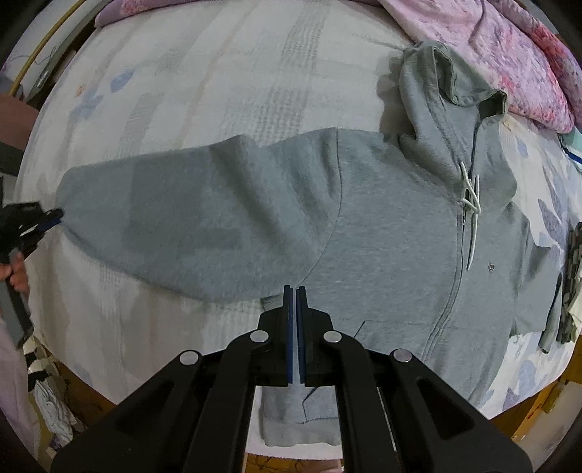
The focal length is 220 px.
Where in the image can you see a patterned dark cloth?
[571, 284]

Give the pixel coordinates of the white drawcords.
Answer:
(474,196)

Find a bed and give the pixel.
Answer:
[218,73]

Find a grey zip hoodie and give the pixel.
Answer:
[382,233]

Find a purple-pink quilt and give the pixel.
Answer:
[509, 54]

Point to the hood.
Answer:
[436, 84]

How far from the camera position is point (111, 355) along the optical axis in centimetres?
19.8
